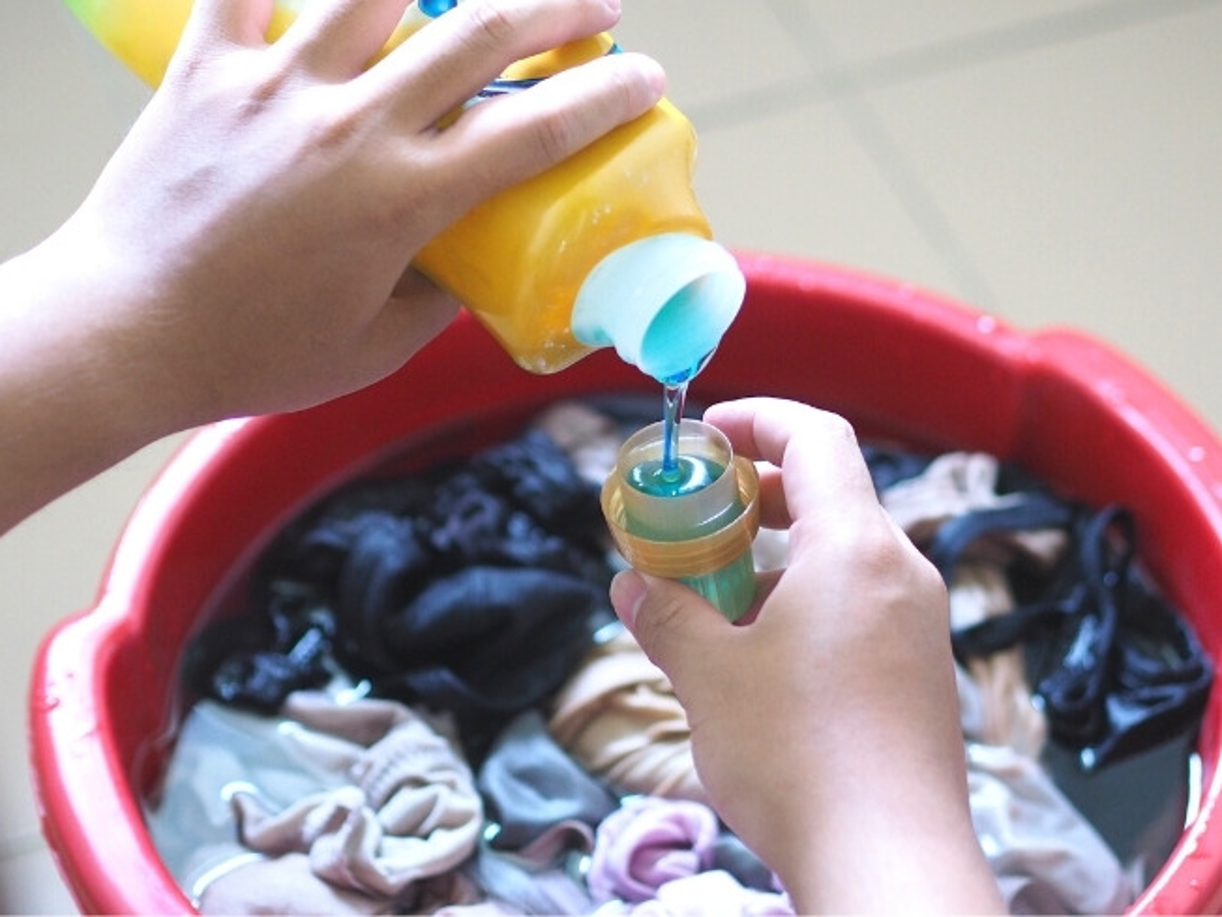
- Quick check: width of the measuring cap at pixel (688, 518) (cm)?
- Approximately 5.5cm.
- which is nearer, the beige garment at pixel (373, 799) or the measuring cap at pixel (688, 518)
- The measuring cap.
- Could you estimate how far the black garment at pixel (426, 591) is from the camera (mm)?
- Approximately 1164mm.
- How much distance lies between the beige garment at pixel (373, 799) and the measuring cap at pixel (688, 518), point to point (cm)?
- Approximately 30.8cm.
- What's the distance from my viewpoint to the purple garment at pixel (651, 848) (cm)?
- Approximately 108.0cm.
